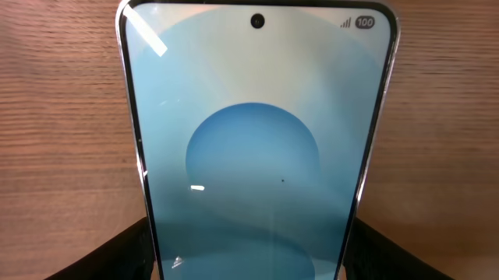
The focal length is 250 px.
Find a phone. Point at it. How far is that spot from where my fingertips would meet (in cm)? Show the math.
Where the fingertips would meet: pixel (247, 230), depth ≈ 9.5 cm
Phone: pixel (257, 75), depth ≈ 6.9 cm
Forward = object depth - fingertip depth = 6.9 - 9.5 = -2.6 cm
Right of the fingertips ≈ 0.3 cm
Down from the fingertips ≈ -5.2 cm
Straight-line distance = √(forward² + right² + down²) = √((-2.6)² + 0.3² + (-5.2)²) = 5.8 cm
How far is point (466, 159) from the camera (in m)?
0.161
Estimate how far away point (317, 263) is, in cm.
9.2
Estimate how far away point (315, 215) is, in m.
0.084
